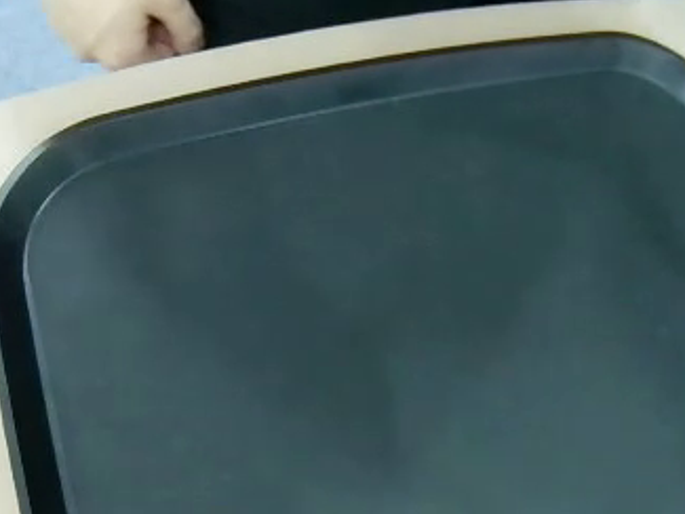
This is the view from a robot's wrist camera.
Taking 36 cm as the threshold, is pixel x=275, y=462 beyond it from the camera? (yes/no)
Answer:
No.
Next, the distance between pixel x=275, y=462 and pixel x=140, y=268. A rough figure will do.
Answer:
About 9 cm.
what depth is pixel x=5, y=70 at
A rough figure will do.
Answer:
About 127 cm.
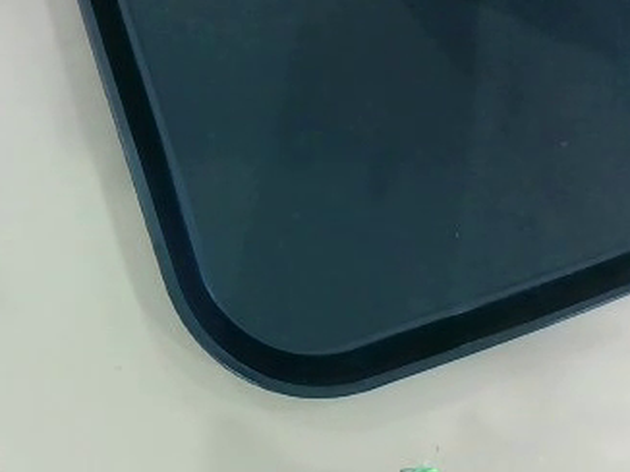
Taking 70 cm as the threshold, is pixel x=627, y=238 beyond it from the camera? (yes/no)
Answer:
No.
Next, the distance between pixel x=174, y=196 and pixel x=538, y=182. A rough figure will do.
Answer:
About 15 cm.
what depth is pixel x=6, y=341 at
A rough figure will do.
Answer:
About 24 cm.
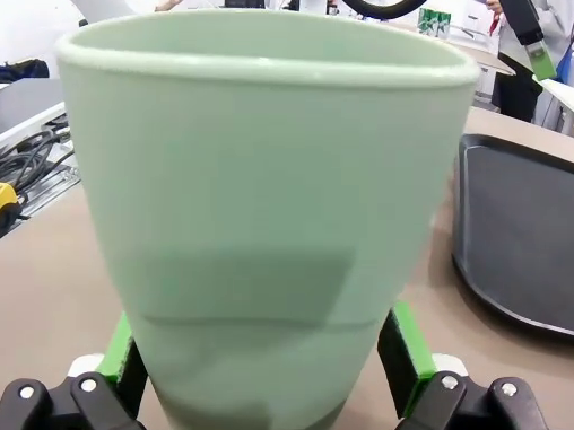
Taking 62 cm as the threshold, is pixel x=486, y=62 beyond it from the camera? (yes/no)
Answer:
Yes.
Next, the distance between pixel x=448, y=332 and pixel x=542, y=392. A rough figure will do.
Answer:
About 7 cm.
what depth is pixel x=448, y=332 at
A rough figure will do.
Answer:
About 22 cm.
